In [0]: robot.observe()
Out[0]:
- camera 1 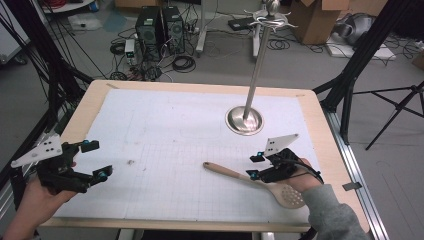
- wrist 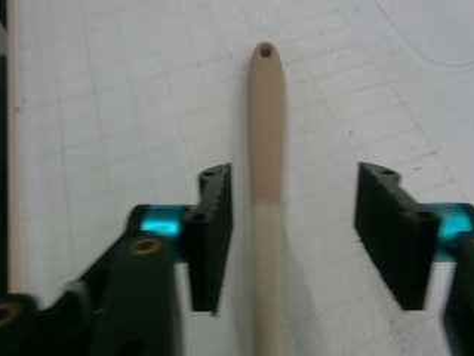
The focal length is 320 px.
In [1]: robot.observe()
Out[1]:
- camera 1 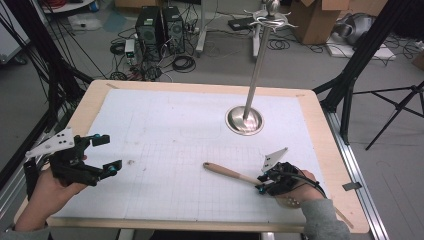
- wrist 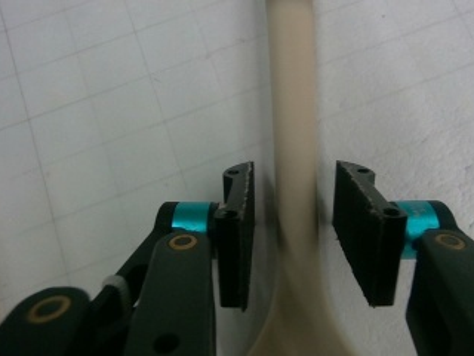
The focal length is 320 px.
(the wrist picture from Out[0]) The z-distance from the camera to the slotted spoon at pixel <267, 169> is 6.8 inches.
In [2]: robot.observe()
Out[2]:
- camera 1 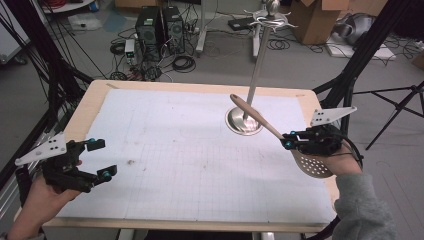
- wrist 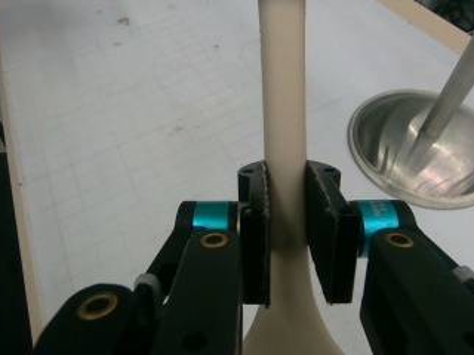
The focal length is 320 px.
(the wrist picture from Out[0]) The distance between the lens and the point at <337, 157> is 7.4 inches.
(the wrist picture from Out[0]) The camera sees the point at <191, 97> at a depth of 8.5 inches.
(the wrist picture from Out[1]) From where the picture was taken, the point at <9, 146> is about 4.9 inches away.
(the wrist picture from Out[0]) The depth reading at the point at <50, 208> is 7.4 inches.
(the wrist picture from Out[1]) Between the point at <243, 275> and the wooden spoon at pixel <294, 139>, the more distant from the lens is the wooden spoon at pixel <294, 139>.
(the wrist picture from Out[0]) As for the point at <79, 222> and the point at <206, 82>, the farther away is the point at <206, 82>.
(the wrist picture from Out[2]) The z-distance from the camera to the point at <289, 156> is 3.8 inches.
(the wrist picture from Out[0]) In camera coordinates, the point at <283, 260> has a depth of 6.5 inches.
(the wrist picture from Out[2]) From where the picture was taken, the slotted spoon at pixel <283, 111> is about 3.7 inches away.
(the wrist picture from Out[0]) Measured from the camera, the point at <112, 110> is 8.4 inches away.
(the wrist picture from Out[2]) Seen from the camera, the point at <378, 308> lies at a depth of 2.6 inches.
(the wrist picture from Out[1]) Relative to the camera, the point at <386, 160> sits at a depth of 4.2 inches.
